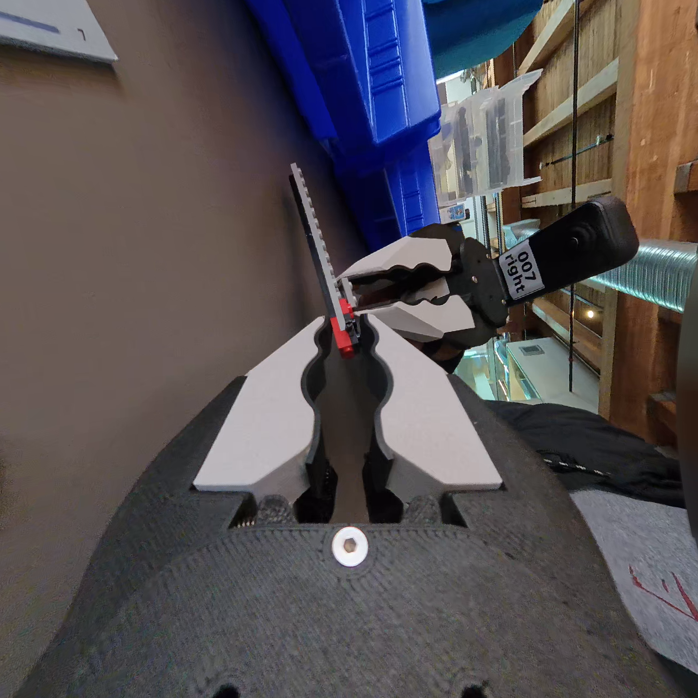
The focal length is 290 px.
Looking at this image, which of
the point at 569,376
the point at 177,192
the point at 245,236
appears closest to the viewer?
the point at 177,192

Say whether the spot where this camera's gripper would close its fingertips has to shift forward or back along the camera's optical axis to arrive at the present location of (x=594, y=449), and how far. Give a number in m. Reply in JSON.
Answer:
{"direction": "forward", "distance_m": 0.164}

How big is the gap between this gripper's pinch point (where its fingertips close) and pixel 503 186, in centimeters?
166.2

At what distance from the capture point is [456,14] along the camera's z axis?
0.39 m

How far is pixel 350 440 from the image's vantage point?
0.787 ft

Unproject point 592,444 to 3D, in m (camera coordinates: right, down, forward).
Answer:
(0.268, 0.105, 0.322)

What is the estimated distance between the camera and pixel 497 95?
1328 millimetres

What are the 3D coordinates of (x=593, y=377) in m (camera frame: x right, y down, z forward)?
(3.823, 0.446, 4.572)

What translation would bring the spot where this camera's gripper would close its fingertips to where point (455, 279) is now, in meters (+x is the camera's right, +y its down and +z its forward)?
(0.081, -0.037, 0.070)

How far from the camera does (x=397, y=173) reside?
1.616 ft

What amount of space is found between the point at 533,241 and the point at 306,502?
0.761ft

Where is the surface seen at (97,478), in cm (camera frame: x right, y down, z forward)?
(-5.9, 3.0, 6.8)

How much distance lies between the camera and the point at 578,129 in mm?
4241

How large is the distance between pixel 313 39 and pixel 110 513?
23.8cm

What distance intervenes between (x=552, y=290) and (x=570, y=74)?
6.55 m

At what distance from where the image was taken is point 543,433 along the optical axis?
350 millimetres

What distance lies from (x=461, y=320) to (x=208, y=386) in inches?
6.35

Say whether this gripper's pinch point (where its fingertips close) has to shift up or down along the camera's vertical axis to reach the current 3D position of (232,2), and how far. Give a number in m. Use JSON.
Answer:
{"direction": "up", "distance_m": 0.168}

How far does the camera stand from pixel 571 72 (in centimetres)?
430.4

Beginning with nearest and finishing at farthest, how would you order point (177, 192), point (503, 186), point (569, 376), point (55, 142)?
point (55, 142) < point (177, 192) < point (503, 186) < point (569, 376)

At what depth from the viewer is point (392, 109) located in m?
0.23

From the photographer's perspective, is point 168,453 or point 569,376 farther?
point 569,376

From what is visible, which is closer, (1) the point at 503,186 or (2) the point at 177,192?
(2) the point at 177,192

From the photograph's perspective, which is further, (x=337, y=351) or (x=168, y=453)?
(x=337, y=351)

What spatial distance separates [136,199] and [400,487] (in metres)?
0.11

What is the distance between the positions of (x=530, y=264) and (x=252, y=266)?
202 millimetres

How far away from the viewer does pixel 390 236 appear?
34.4 centimetres
